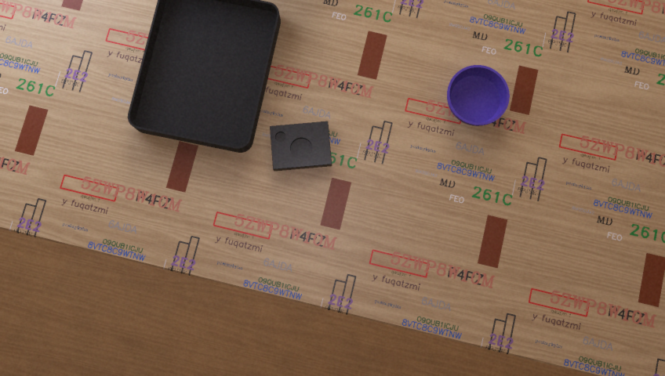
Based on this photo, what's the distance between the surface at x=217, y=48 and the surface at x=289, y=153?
Around 14.9 cm
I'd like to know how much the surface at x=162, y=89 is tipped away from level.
Around 0°
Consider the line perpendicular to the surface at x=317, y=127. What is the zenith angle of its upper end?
Around 0°
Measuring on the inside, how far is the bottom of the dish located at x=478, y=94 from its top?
Around 1.7 cm
